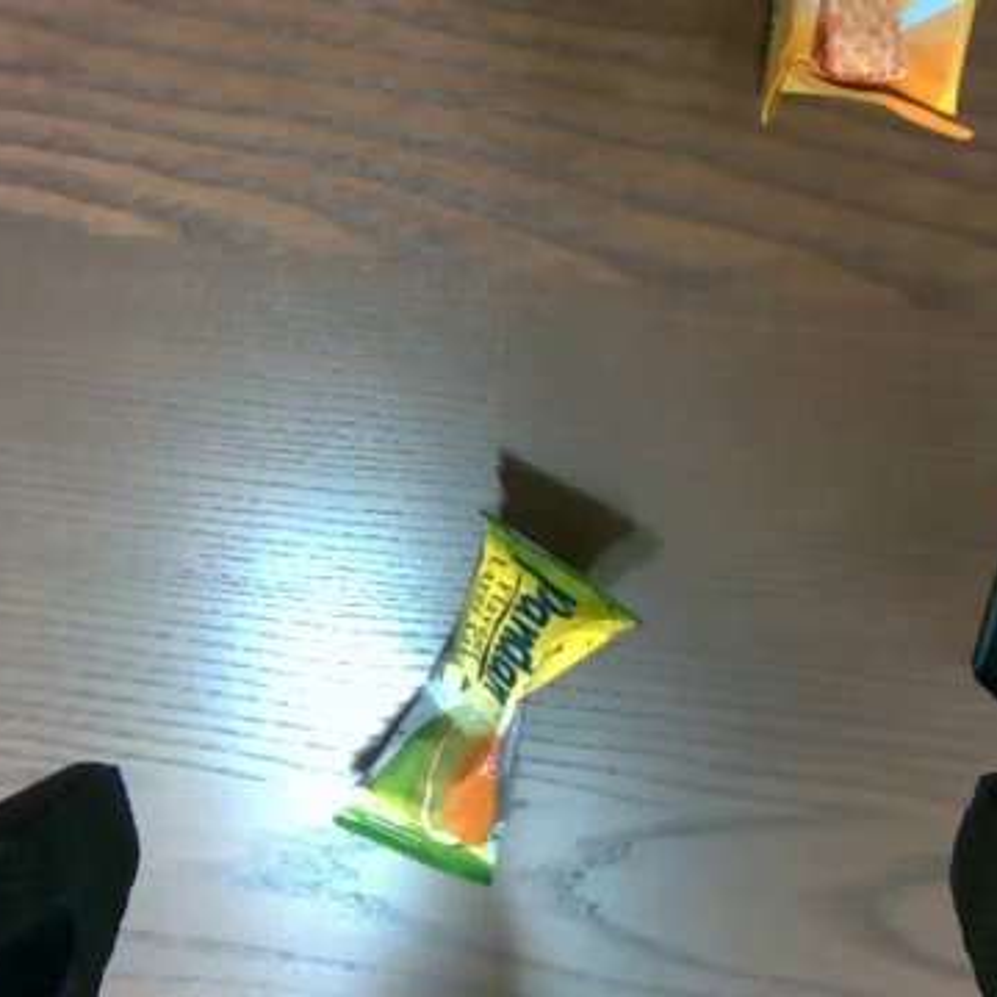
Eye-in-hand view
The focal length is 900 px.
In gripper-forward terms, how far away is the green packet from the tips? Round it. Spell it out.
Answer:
fifteen centimetres
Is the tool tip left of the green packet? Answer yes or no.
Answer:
no
